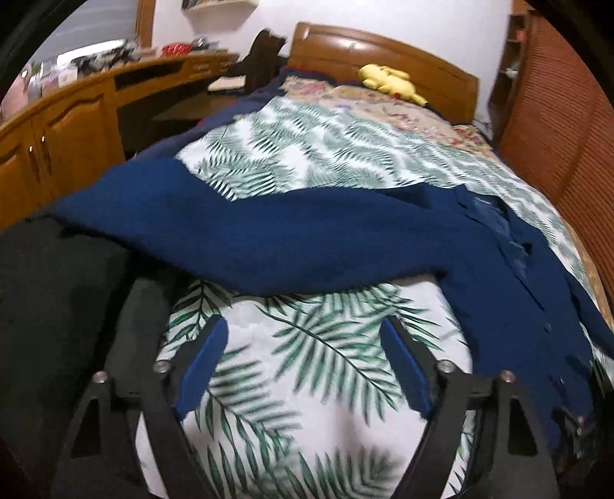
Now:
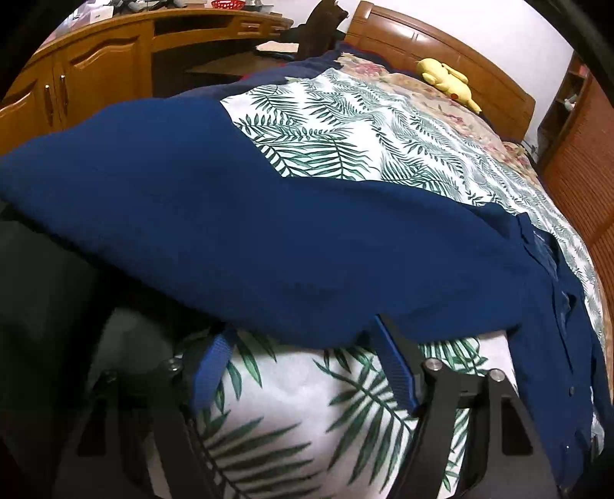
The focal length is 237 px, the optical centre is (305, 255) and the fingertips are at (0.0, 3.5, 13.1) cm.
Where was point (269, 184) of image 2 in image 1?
[219, 209]
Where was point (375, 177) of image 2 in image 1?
[299, 187]
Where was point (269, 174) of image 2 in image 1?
[219, 203]
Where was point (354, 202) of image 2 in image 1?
[278, 209]
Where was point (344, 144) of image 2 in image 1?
[277, 167]
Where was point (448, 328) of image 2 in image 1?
[359, 278]
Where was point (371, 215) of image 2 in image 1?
[289, 213]
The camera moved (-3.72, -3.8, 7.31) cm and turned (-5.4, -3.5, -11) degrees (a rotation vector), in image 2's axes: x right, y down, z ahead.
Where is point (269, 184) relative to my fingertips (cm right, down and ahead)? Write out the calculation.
Match in image 1: (219, 209)
Lens distortion: too large to triangulate
Estimated depth: about 14.0 cm
Right of the camera: about -2.2 cm
Down from the camera: about -4.4 cm
From the fingertips = (right, down, depth) - fingertips = (-2.2, -4.4, 14.0) - (0.0, 3.5, 13.1) = (-2.2, -7.9, 0.9) cm
Is that point where the fingertips would close? no
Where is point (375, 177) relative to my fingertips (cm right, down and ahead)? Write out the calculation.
Match in image 1: (299, 187)
Lens distortion: too large to triangulate
Estimated depth: about 22.5 cm
Right of the camera: about 7.1 cm
Down from the camera: about -8.0 cm
From the fingertips = (right, down, depth) - fingertips = (7.1, -8.0, 22.5) - (0.0, 3.5, 13.1) = (7.1, -11.5, 9.4) cm
Is that point where the fingertips would close? no
